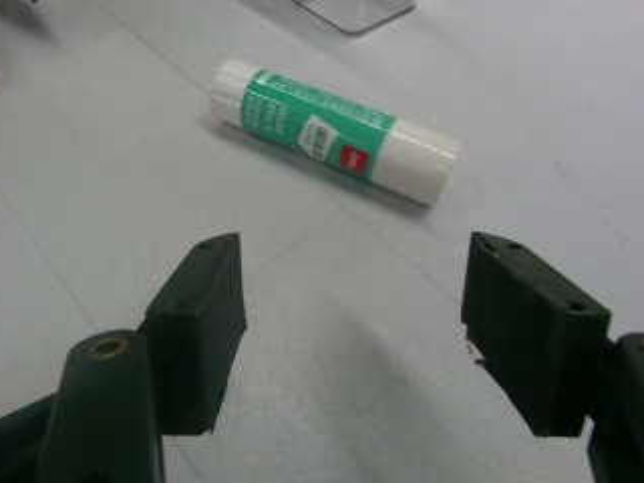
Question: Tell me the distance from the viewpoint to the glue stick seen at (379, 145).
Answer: Estimated at 155 millimetres.

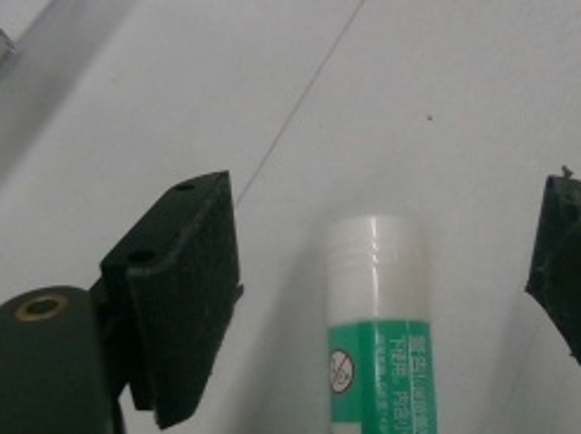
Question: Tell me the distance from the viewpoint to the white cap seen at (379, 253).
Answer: Estimated at 123 millimetres.

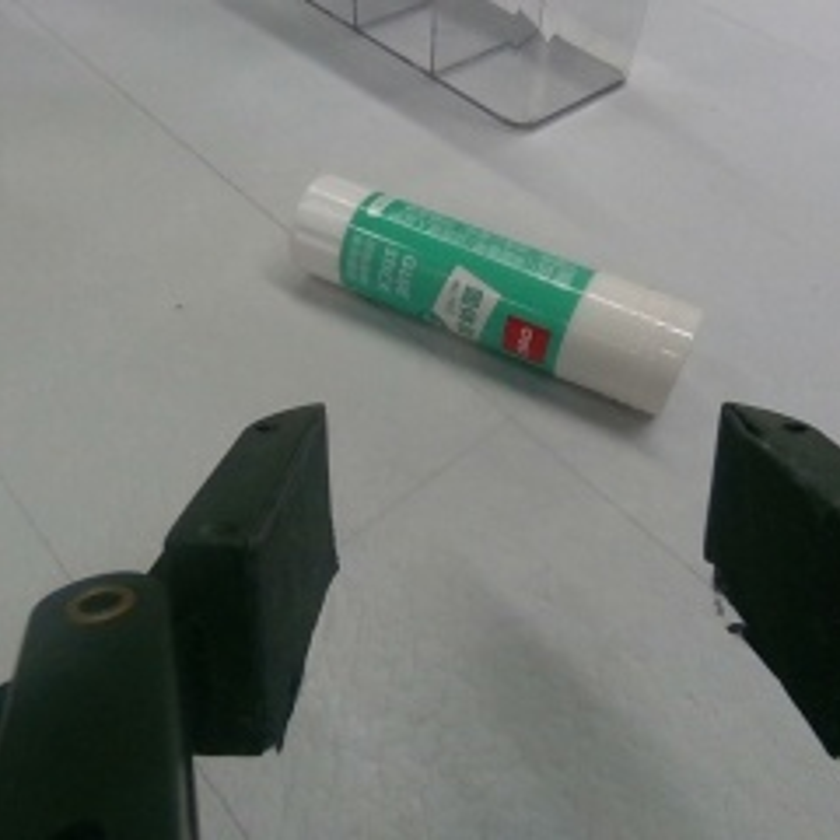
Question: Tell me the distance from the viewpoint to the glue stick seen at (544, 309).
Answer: Estimated at 165 millimetres.

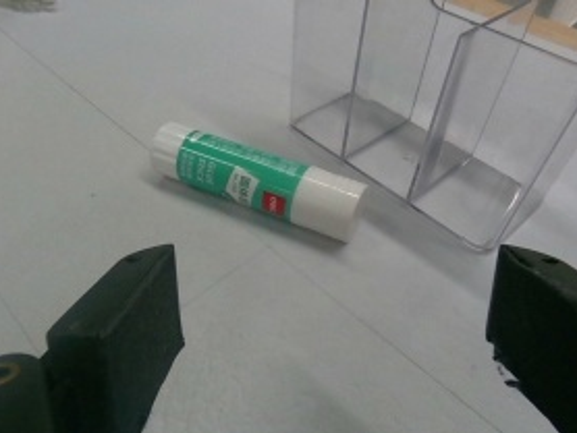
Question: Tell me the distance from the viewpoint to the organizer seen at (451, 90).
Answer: Estimated at 167 millimetres.

